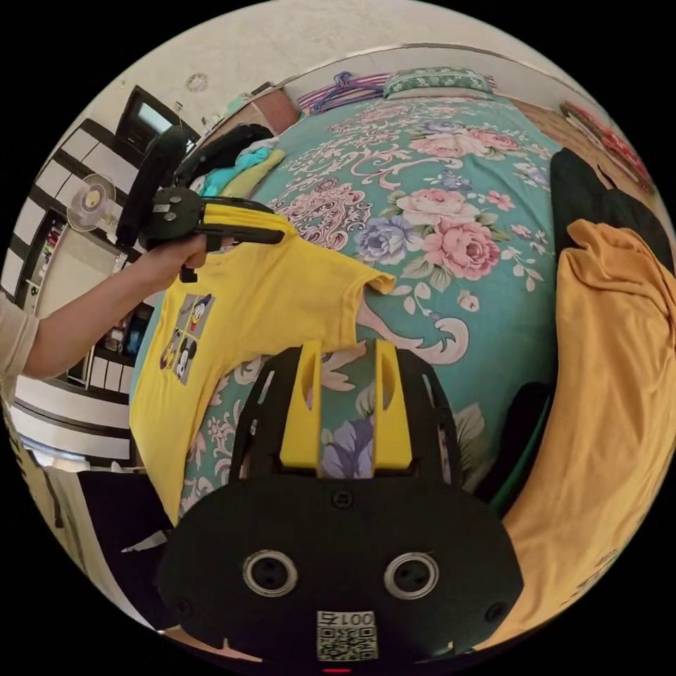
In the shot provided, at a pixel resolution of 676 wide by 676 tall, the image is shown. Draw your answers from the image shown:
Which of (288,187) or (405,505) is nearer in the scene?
(405,505)

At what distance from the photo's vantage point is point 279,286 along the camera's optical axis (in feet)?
0.793

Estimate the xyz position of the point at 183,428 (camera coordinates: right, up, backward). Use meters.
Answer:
(-0.268, -0.140, -0.261)

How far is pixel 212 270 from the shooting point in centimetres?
36.5

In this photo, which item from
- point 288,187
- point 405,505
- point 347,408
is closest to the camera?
point 405,505

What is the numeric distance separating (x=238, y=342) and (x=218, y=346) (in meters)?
0.050

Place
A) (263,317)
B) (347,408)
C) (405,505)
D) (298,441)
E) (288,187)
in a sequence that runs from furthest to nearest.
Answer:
(288,187) > (263,317) > (347,408) > (298,441) > (405,505)

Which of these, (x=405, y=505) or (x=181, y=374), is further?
(x=181, y=374)

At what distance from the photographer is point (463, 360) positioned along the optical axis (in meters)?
0.150

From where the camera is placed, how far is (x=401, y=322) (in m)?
0.180

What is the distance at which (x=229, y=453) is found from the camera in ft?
0.698

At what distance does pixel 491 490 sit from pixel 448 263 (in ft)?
0.690

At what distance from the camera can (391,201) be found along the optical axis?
22.9 centimetres

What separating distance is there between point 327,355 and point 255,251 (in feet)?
0.778

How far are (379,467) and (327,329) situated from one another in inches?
6.22

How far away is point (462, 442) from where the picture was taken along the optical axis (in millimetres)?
131

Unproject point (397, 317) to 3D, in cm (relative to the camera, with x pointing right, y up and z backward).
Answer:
(5.5, 2.7, -18.3)

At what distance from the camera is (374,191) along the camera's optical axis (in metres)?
0.249

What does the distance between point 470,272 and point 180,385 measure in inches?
18.96

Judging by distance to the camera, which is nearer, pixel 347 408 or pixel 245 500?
pixel 245 500

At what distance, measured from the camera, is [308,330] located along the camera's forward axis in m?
0.214

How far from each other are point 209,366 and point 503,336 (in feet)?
1.231

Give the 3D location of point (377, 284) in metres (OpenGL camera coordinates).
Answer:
(0.037, 0.062, -0.191)
